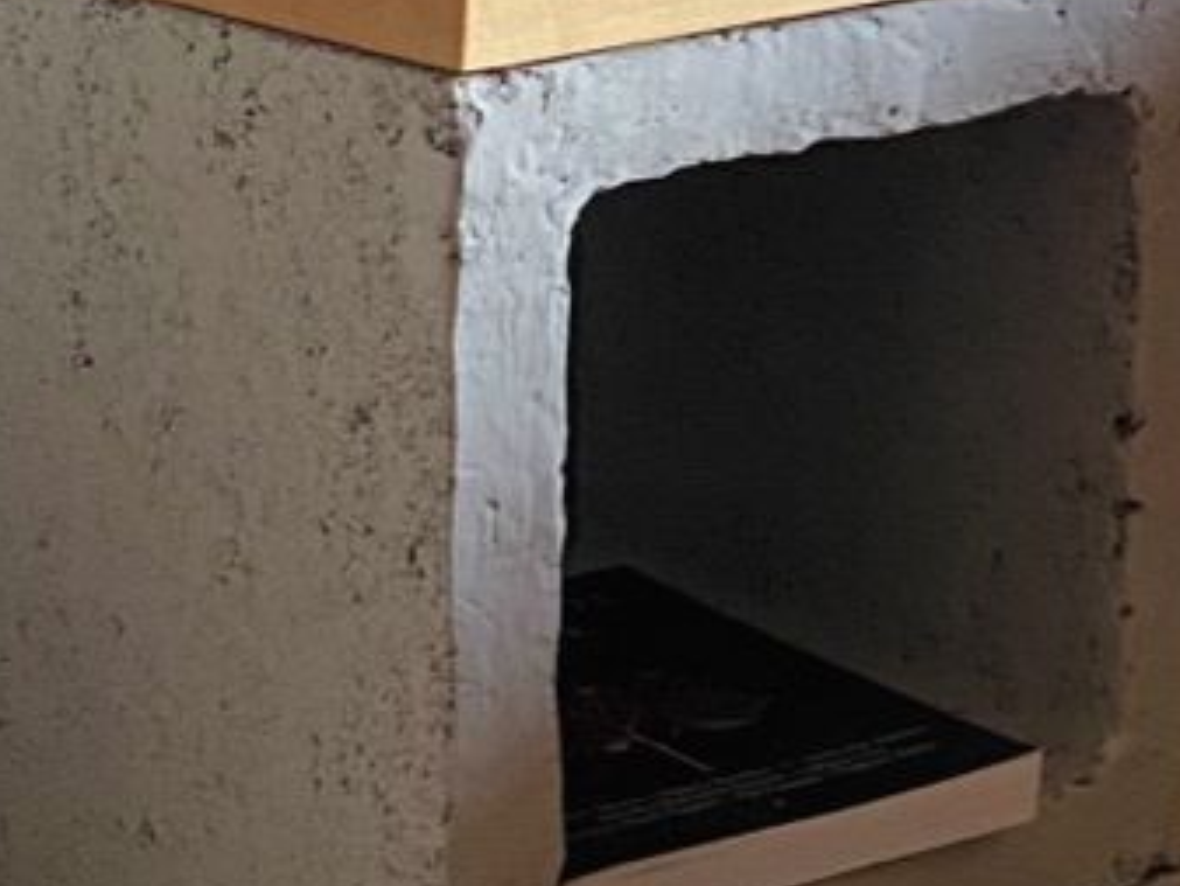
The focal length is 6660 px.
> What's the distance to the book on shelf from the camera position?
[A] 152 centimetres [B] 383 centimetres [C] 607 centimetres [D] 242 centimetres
[A]
